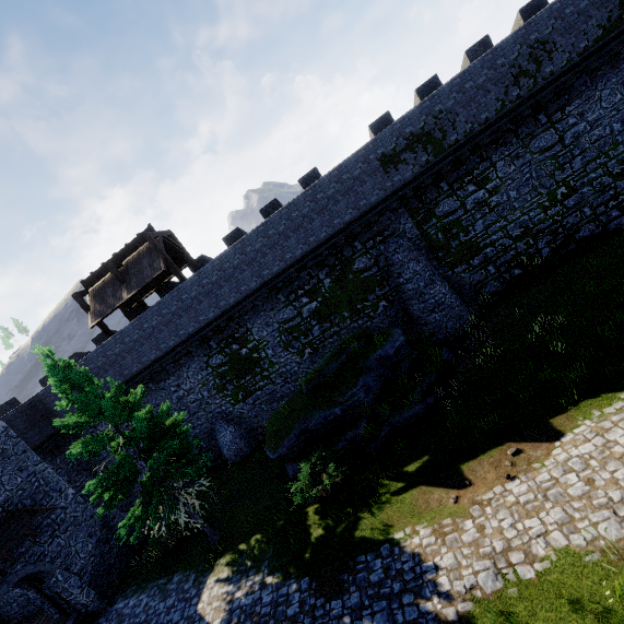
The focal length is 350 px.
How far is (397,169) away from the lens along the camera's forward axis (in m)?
17.1

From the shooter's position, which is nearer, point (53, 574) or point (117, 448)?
point (117, 448)

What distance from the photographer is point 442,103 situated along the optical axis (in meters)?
16.3

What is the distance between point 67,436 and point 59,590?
9270mm

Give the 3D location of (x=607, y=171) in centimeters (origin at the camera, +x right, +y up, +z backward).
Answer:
(1393, 666, -1736)

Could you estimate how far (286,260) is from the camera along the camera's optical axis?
18.4m

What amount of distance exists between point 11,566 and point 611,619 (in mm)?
20725

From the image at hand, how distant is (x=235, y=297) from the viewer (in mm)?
19010

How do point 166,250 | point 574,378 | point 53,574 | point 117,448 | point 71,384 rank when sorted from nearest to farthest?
point 574,378 < point 71,384 < point 117,448 < point 53,574 < point 166,250

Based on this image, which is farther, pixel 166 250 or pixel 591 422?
pixel 166 250

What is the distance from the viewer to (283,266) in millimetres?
18478

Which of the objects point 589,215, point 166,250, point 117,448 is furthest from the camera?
point 166,250

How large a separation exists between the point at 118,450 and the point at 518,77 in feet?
76.5

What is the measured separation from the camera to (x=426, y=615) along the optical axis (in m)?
7.97

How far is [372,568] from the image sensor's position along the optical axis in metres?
9.71

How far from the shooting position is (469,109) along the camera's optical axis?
53.6 ft

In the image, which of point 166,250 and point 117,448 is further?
point 166,250

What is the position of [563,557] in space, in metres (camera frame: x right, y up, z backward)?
(5.36, -5.27, -7.58)

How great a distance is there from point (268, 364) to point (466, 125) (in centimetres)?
1564

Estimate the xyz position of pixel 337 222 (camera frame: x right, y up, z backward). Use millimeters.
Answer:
(1218, 4493, -17806)

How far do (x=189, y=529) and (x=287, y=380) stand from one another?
356 inches

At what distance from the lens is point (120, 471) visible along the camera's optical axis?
12519 mm

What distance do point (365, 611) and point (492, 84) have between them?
66.3 ft
